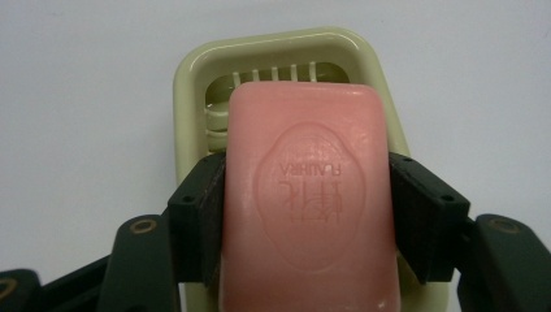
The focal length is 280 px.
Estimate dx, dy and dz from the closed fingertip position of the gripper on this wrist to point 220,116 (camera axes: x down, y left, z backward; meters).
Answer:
(-0.025, 0.034, -0.011)

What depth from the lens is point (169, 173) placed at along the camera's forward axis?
135 mm

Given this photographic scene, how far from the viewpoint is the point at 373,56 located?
0.120m

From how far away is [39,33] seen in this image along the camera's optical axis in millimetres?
157

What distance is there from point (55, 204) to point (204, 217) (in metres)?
0.104

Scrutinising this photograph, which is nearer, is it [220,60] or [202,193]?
[202,193]

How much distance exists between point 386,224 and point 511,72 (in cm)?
13.6

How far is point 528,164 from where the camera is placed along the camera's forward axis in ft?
0.447

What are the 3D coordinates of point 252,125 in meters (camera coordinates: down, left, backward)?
(-0.009, 0.007, -0.083)

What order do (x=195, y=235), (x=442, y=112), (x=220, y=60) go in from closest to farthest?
(x=195, y=235)
(x=220, y=60)
(x=442, y=112)

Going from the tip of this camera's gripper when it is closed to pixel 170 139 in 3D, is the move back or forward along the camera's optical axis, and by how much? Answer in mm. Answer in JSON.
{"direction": "forward", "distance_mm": 26}

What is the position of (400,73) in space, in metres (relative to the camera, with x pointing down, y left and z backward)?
(-0.045, -0.067, -0.151)

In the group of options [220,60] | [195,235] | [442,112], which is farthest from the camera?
[442,112]

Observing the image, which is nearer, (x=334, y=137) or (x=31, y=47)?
(x=334, y=137)

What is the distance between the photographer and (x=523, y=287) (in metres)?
0.049

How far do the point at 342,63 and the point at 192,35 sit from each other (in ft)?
0.283

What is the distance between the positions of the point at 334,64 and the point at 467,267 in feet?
0.311

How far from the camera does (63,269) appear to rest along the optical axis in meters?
0.122

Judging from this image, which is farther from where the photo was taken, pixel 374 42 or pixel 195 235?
pixel 374 42

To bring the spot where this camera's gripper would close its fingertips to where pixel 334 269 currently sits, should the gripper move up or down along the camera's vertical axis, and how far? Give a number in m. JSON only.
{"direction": "down", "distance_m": 0.023}

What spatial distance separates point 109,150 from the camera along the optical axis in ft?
0.452

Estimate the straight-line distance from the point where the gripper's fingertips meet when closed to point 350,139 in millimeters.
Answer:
36

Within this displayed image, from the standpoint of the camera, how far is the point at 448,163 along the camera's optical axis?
0.448 ft

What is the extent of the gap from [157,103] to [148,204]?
5.2 cm

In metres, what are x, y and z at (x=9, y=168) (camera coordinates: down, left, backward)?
(0.006, 0.128, -0.135)

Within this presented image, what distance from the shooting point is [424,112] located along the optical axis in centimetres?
14.4

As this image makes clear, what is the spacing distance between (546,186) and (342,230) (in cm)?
12.4
